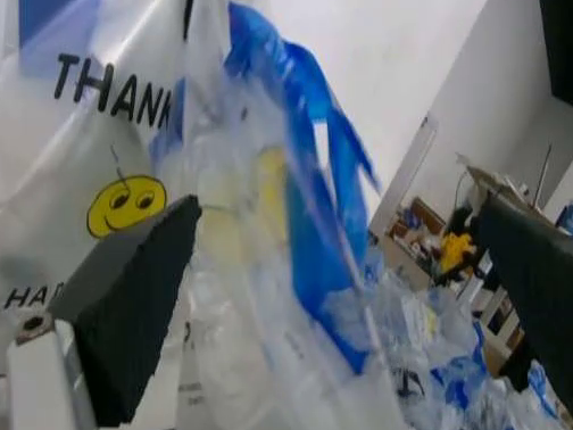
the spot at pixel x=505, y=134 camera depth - 4.562 meters.
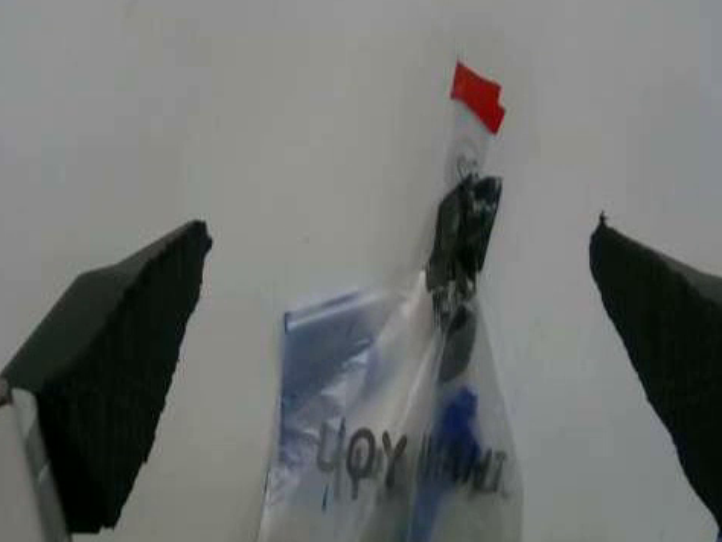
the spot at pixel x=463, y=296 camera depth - 0.439 meters.
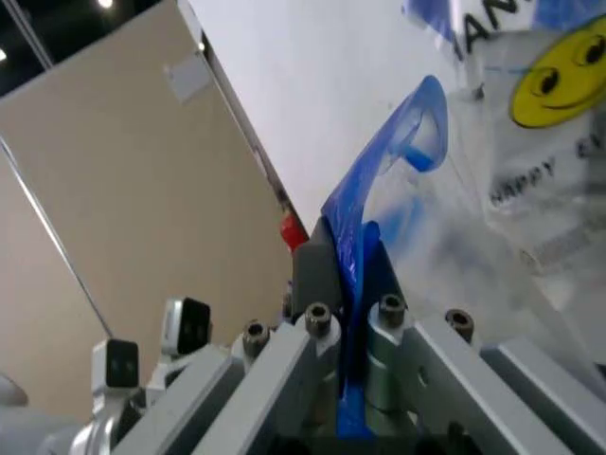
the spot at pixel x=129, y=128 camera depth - 2.139 meters.
